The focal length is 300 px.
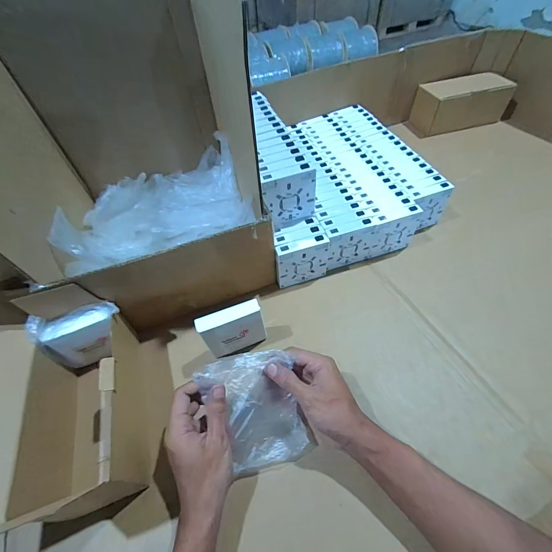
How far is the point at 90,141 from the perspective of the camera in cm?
51.9

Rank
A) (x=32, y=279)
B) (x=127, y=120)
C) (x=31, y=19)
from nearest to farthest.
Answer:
(x=32, y=279)
(x=31, y=19)
(x=127, y=120)

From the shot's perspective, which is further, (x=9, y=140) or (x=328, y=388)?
(x=9, y=140)

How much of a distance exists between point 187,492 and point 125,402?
0.496ft

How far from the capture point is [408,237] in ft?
1.763

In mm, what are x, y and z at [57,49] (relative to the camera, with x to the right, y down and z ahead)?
(-314, -326, 426)

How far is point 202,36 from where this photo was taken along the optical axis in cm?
46.8

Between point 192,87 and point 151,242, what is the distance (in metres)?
0.283

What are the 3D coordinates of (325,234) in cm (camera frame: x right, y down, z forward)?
(7.9, -6.6, 47.0)

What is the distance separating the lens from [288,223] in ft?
1.603

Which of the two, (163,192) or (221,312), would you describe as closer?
(221,312)

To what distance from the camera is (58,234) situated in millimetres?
418

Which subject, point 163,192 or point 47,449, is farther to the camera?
point 163,192

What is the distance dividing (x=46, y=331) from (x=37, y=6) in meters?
0.423

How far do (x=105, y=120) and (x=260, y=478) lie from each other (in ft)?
1.971

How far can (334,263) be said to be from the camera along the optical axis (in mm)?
524

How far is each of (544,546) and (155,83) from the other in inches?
29.93

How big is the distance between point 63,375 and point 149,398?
0.117 metres

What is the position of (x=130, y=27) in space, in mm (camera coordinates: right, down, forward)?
(-219, -373, 445)

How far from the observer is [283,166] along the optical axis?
0.439 m

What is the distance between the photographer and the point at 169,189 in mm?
523

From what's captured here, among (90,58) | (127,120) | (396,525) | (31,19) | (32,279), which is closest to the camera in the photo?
(396,525)

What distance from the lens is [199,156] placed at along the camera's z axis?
1.976ft
